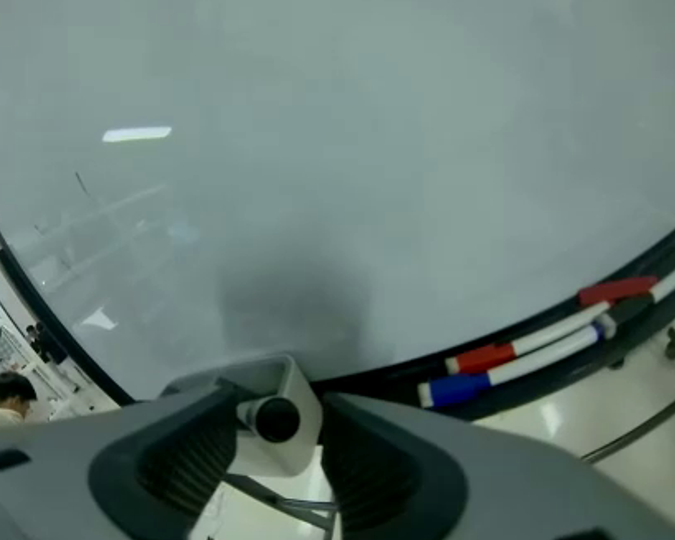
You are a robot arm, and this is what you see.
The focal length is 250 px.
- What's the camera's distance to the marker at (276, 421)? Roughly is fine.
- Approximately 8 cm.
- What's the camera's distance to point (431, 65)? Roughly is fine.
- Approximately 9 cm.
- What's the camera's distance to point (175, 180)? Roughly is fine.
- Approximately 11 cm.
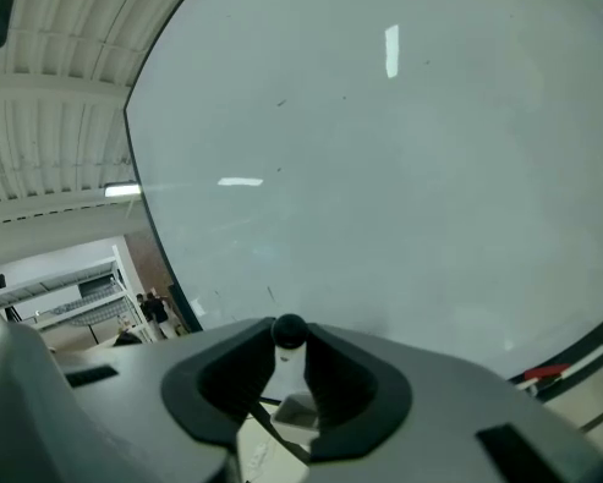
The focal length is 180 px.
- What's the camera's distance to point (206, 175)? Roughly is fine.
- Approximately 24 cm.
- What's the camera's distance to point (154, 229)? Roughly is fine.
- Approximately 37 cm.
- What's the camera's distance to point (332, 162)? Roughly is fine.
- Approximately 16 cm.
